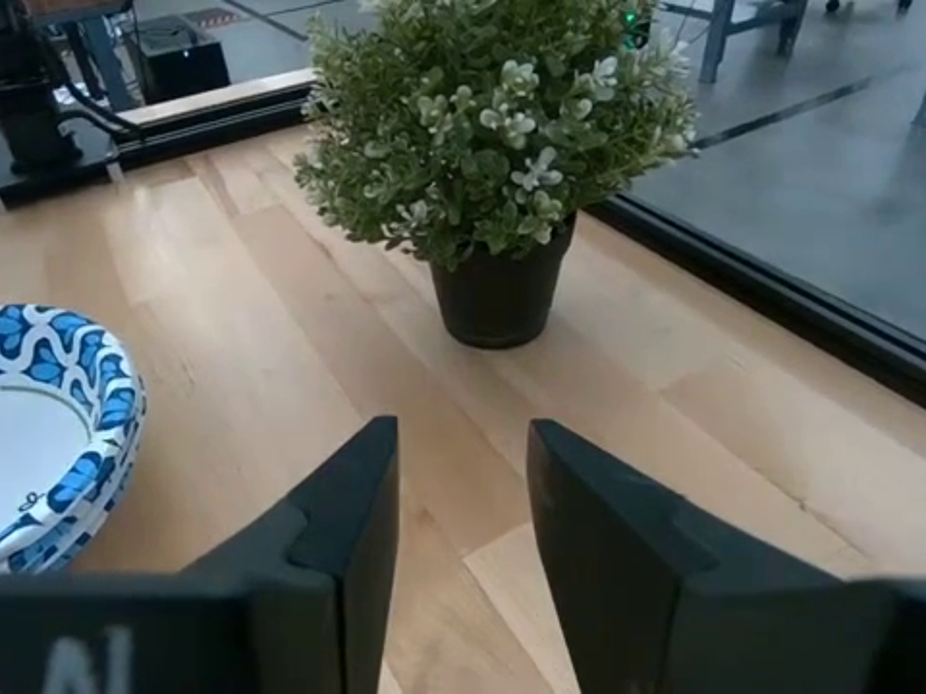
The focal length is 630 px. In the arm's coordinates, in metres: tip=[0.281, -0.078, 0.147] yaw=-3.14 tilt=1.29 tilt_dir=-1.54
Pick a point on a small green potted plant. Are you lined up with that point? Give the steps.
Small green potted plant: pixel (500, 135)
Where the gripper would land if it went straight down: below the picture
Offset right in the picture: about 0.022 m
Offset up in the picture: about 0.164 m
Picture right, in the arm's axes = (cos(yaw), sin(yaw)) = (cos(-3.14), sin(-3.14)) = (-1.000, -0.002)
Picture up, in the arm's axes = (-sin(yaw), cos(yaw)) = (0.002, -1.000)
Move = offset right * picture right + offset up * picture up = 0.022 * (-1.000, -0.002) + 0.164 * (0.002, -1.000) = (-0.022, -0.164) m
Goal = tip + move = (0.281, -0.078) + (-0.022, -0.164) = (0.259, -0.242) m
Distance to move = sqrt((-0.022)^2 + (-0.164)^2) = 0.165 m
Lined up (within 0.02 m)? 0.165 >= 0.02, so no
